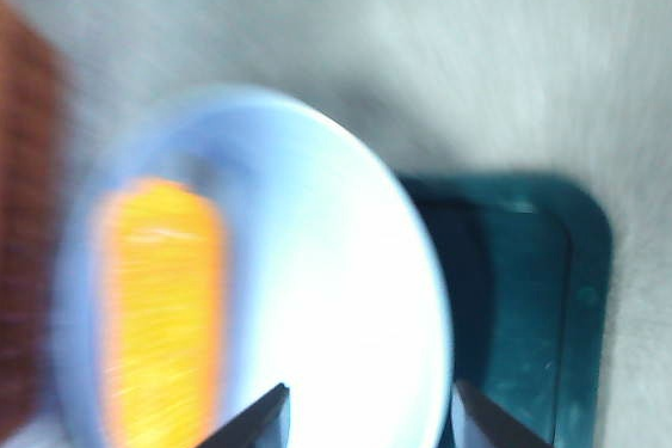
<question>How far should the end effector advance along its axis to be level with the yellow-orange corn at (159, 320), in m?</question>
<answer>0.091m forward.</answer>
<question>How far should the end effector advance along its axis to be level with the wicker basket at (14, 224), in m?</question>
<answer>0.181m forward.</answer>
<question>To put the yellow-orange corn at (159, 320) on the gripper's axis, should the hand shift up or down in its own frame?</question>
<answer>The gripper should go down.</answer>
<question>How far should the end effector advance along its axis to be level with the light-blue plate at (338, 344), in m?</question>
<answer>0.093m forward.</answer>
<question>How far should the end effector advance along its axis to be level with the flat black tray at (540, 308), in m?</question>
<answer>0.066m forward.</answer>
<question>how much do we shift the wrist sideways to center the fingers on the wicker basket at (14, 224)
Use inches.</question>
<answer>7.7in to the left or so.</answer>
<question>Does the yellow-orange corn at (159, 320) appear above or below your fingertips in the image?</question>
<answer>The yellow-orange corn at (159, 320) appears above the fingertips in the image.</answer>
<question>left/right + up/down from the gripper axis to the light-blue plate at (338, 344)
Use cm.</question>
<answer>Go 1.4cm to the left and 3.8cm down.</answer>
